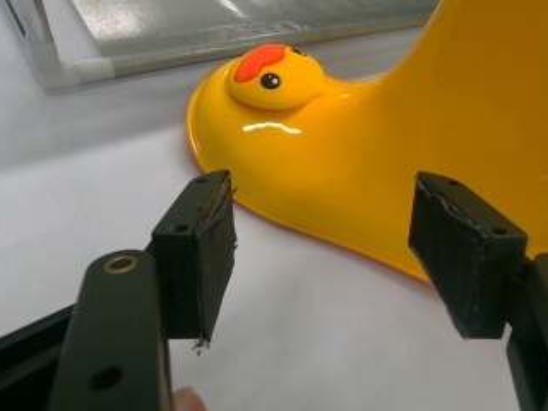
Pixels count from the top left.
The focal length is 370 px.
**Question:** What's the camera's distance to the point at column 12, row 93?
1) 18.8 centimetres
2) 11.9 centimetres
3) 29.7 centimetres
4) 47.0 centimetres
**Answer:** 1

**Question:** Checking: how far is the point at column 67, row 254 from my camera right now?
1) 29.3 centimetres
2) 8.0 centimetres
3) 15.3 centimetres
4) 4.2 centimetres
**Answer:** 3

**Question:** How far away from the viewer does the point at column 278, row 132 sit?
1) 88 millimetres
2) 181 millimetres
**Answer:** 2

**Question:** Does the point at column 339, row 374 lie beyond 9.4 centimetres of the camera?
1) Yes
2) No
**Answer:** 1

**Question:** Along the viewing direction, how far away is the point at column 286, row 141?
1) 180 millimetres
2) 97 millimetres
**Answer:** 1

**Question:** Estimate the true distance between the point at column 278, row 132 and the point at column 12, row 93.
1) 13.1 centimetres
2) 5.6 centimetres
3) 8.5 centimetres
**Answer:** 1

